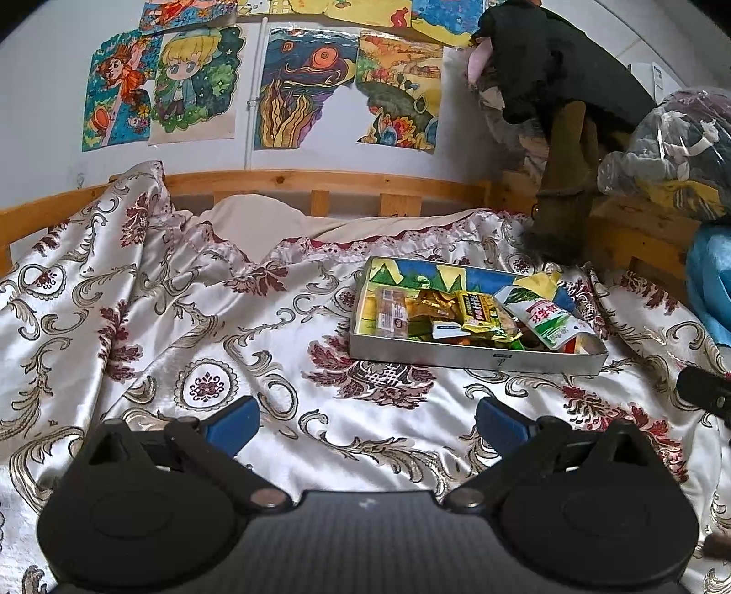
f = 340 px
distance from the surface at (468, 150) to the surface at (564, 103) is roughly 43 centimetres
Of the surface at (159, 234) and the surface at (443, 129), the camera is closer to the surface at (159, 234).
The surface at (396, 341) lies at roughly 38 centimetres from the camera.
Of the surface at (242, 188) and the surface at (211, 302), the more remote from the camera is the surface at (242, 188).
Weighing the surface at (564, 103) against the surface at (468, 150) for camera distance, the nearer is the surface at (564, 103).
